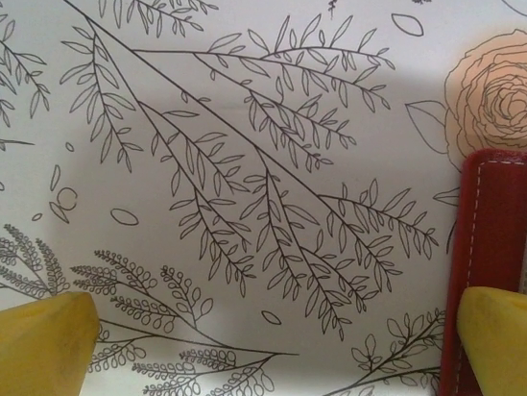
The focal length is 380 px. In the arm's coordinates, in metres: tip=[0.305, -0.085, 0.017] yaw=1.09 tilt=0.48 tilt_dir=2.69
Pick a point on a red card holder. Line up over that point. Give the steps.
Red card holder: at (497, 178)
Spot straight below the gripper: (279, 300)
Gap right in the image ≈ 0.057 m
Gap up in the image ≈ 0.032 m
Image right, in the arm's axes = (cos(yaw), sin(yaw)) = (cos(1.09), sin(1.09)) = (0.462, 0.887)
Image up, in the arm's axes = (-sin(yaw), cos(yaw)) = (-0.887, 0.462)
Move = gap right × image right + gap up × image up = 0.057 × (0.462, 0.887) + 0.032 × (-0.887, 0.462) = (-0.002, 0.065) m
New position = tip + move = (0.305, -0.085) + (-0.002, 0.065) = (0.303, -0.020) m
Length of the move = √((-0.002)² + 0.065²) = 0.065 m
Lined up already (within 0.02 m)? 0.065 ≥ 0.02, so no
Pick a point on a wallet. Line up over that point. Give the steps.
Wallet: at (515, 234)
Spot straight below the gripper: (279, 300)
Gap right in the image ≈ 0.061 m
Gap up in the image ≈ 0.017 m
Image right, in the arm's axes = (cos(yaw), sin(yaw)) = (cos(1.09), sin(1.09)) = (0.462, 0.887)
Image up, in the arm's axes = (-sin(yaw), cos(yaw)) = (-0.887, 0.462)
Move = gap right × image right + gap up × image up = 0.061 × (0.462, 0.887) + 0.017 × (-0.887, 0.462) = (0.013, 0.062) m
New position = tip + move = (0.305, -0.085) + (0.013, 0.062) = (0.318, -0.023) m
Length of the move = √(0.013² + 0.062²) = 0.063 m
Lined up already (within 0.02 m)? 0.063 ≥ 0.02, so no
